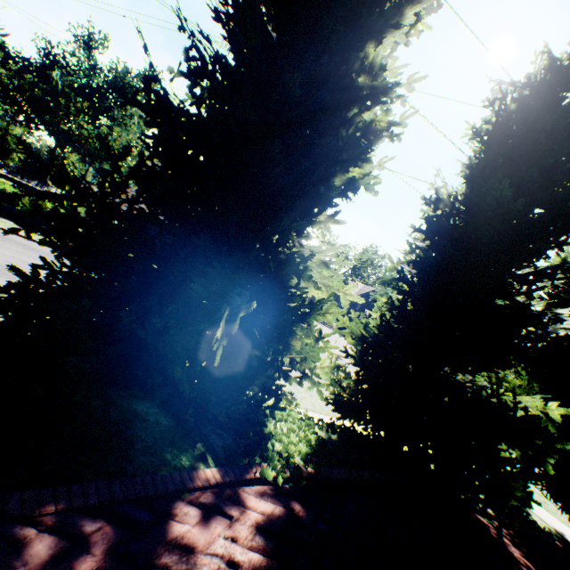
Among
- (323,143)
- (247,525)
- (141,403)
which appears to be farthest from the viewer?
(323,143)

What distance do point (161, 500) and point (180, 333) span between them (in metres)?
1.41

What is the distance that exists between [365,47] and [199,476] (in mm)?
5261

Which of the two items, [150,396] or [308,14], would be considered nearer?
[150,396]

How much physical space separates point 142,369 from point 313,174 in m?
3.19

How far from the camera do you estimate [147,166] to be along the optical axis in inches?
103

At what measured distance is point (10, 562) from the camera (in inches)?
57.7

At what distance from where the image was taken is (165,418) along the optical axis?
3166 mm

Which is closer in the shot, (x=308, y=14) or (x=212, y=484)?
(x=212, y=484)

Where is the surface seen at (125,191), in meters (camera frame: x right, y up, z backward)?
(-1.56, 0.91, -2.78)

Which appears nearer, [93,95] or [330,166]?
[330,166]

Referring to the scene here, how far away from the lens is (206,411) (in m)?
3.54

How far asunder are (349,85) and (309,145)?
2.80 ft

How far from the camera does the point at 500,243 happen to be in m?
5.59

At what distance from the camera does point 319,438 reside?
4773 mm

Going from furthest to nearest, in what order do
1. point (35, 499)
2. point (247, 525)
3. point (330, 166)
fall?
1. point (330, 166)
2. point (247, 525)
3. point (35, 499)

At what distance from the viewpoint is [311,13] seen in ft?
13.7

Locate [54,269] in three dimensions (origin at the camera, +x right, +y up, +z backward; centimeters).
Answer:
(-327, 22, -404)

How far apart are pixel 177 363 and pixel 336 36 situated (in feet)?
13.4

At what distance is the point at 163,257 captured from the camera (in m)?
3.64

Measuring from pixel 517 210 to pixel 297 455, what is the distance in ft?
21.4

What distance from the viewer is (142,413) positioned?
304 cm

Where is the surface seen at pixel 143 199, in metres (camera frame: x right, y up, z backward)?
(-1.47, 0.89, -2.97)
